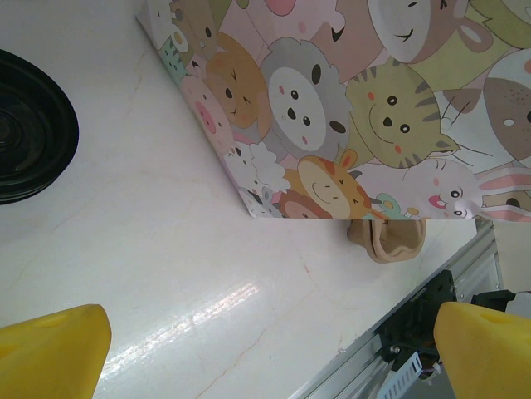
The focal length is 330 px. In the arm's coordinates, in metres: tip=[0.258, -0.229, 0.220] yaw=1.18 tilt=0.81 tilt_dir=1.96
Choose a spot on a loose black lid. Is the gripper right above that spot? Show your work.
Loose black lid: at (25, 125)
Going straight down, the gripper lands at: (118, 263)
Offset right in the image ~ -0.063 m
Offset up in the image ~ 0.093 m
Image right, in the arm's axes = (cos(yaw), sin(yaw)) = (cos(1.18), sin(1.18)) = (0.381, 0.925)
Image up, in the arm's axes = (-sin(yaw), cos(yaw)) = (-0.925, 0.381)
Move = offset right * image right + offset up * image up = -0.063 * (0.381, 0.925) + 0.093 * (-0.925, 0.381) = (-0.110, -0.023) m
New position = tip + move = (0.258, -0.229) + (-0.110, -0.023) = (0.148, -0.252) m
Length of the move = sqrt((-0.110)**2 + (-0.023)**2) = 0.112 m
Lined up (within 0.02 m)? 0.112 >= 0.02, so no
